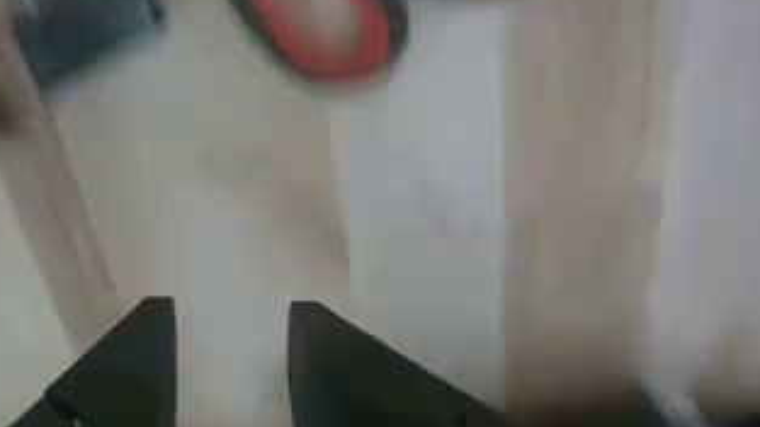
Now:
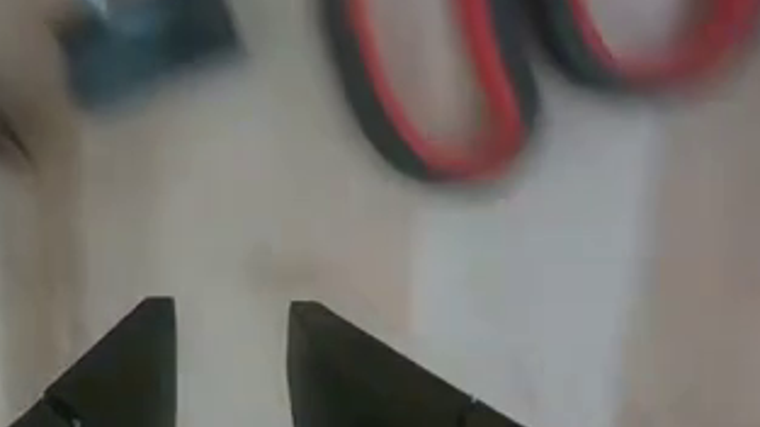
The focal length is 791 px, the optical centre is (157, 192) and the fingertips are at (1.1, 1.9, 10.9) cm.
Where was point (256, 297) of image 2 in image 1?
[219, 194]
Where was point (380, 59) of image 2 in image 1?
out of view
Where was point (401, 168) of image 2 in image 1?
[309, 80]
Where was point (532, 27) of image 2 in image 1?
out of view
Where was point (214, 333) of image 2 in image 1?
[196, 232]
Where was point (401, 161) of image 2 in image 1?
[307, 75]
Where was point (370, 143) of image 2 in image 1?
[282, 63]
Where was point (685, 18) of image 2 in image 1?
out of view
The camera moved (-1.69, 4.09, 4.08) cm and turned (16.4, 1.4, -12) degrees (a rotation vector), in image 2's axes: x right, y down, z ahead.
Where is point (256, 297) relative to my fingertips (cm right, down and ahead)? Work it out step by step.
Match in image 1: (219, 194)
Lens distortion: small
With the camera's turn undone = (219, 194) rotated by (-16.4, -1.4, 12) degrees = (176, 437)
Shift in y = 437 - 297 = 140 px
Pixels from centre = 437 - 192 = 245 px
Depth = (focal length × move down - pixels from centre × move ahead) / shift = (791 × 4.09 - 245 × 4.08) / 140 = (3235.19 - 999.6) / 140 = 2235.59 / 140 = 16.0 cm
Right of the camera = (x - centre x) × depth / focal length = (256 - 157) × 16.0 / 791 = 2.0 cm
Down from the camera = (y - centre y) × depth / focal length = (297 - 192) × 16.0 / 791 = 2.1 cm
From the fingertips = (right, down, depth) - fingertips = (2.0, 2.1, 16.0) - (1.1, 1.9, 10.9) = (0.9, 0.2, 5.1) cm
Would closing now pinch that exact spot? no
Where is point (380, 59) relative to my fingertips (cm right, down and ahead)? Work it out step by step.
Match in image 1: out of view, so can't triangulate
Depth ≈ 15.2 cm
Right of the camera = (x - centre x) × depth / focal length = (380 - 157) × 15.2 / 791 = 4.3 cm
Down from the camera = (y - centre y) × depth / focal length = (59 - 192) × 15.2 / 791 = -2.6 cm
From the fingertips = (right, down, depth) - fingertips = (4.3, -2.6, 15.2) - (1.1, 1.9, 10.9) = (3.2, -4.5, 4.3) cm
Would closing now pinch that exact spot? no
